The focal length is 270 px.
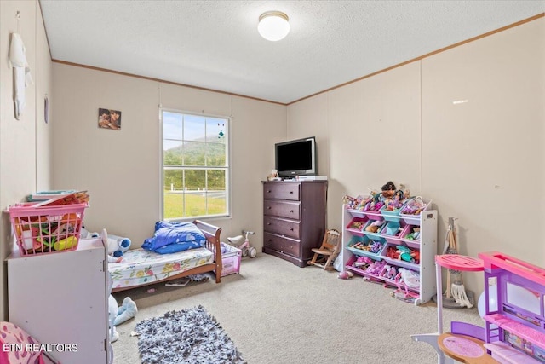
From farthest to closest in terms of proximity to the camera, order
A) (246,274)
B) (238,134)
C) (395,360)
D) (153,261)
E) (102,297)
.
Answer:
(238,134) > (246,274) > (153,261) > (395,360) > (102,297)

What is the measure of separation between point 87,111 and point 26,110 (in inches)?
73.7

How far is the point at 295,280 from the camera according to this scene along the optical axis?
10.7ft

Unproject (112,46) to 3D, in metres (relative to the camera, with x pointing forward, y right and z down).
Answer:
(2.74, -1.61, -1.37)

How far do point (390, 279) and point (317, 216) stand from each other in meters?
1.34

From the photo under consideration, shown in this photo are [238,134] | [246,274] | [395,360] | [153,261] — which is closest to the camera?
[395,360]

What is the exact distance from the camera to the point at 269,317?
2.38 m

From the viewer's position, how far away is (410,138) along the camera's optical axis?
124 inches

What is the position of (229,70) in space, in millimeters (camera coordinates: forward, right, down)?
(3357, -532, -1379)

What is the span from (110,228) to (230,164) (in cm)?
184

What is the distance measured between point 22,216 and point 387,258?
3079 mm

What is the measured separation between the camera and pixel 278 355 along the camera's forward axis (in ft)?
6.09

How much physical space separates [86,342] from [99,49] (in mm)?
2766

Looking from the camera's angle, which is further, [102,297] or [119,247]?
[119,247]

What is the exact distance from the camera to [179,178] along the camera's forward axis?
12.9 ft

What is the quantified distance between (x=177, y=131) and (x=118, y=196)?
118 cm

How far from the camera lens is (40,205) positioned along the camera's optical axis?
1216mm

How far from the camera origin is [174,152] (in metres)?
3.90

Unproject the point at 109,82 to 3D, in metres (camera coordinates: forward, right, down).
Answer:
(3.37, -2.02, -1.24)

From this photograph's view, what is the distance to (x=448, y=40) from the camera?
2631mm

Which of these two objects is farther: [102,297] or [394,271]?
[394,271]

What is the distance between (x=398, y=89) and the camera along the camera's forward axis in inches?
127

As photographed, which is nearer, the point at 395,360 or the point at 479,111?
the point at 395,360
